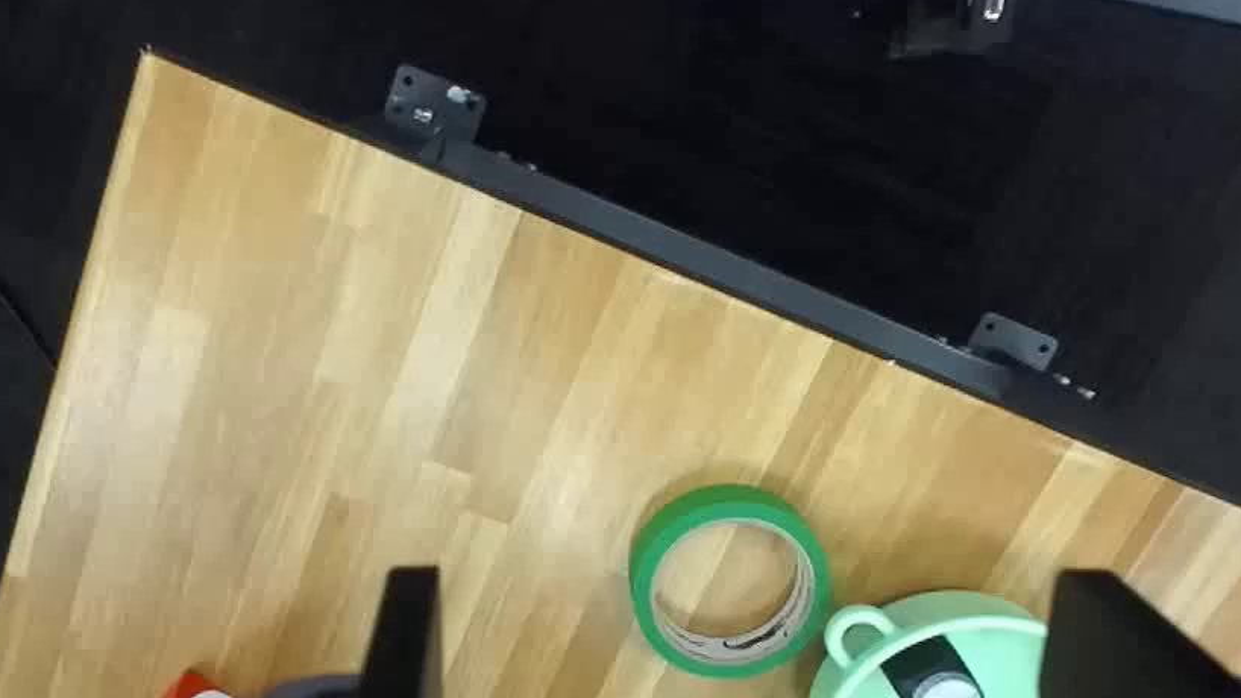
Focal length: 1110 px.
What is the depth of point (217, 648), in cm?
61.2
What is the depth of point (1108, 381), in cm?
135.6
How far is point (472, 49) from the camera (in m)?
1.227
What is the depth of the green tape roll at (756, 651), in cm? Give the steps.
Real size ~ 10.2 cm
Edge pixels: (714, 486), (745, 676)
Size in pixels = sqrt((745 - 714)**2 + (676 - 486)**2) = 193 px
Depth = focal length * real size / size in pixels = 1110 * 10.2 / 193 = 58.7 cm
